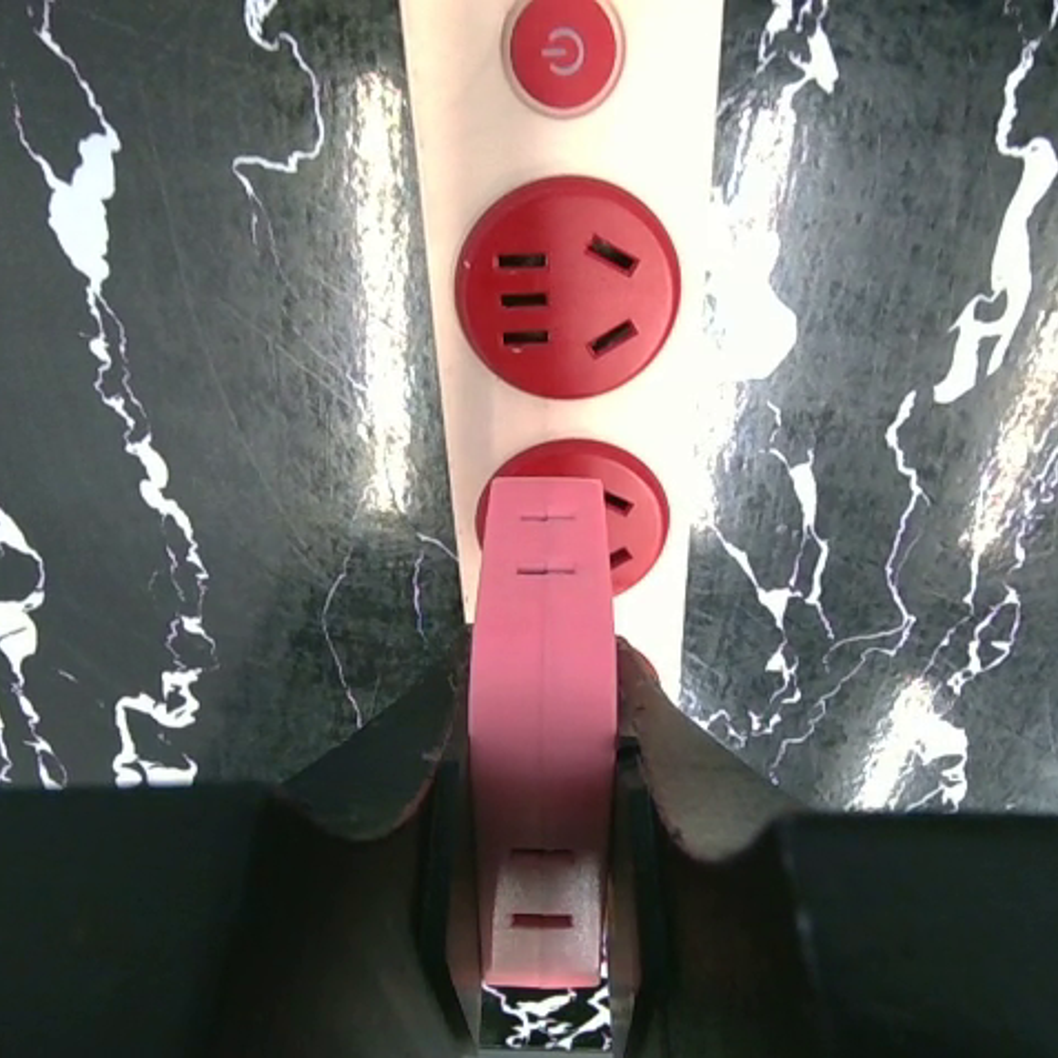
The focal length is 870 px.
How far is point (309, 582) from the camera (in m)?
0.207
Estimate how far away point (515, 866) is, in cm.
10.5
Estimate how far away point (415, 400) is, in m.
0.182
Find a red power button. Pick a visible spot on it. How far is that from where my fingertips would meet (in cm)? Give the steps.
Where the fingertips would meet: at (549, 653), depth ≈ 14.9 cm
Red power button: at (564, 45), depth ≈ 12.1 cm
Ahead = object depth − fingertip depth = 12.1 − 14.9 = -2.8 cm
Right of the fingertips ≈ 0.3 cm
Down from the fingertips ≈ -8.9 cm
Straight-line distance = √(ahead² + right² + down²) = √((-2.8)² + 0.3² + (-8.9)²) = 9.3 cm
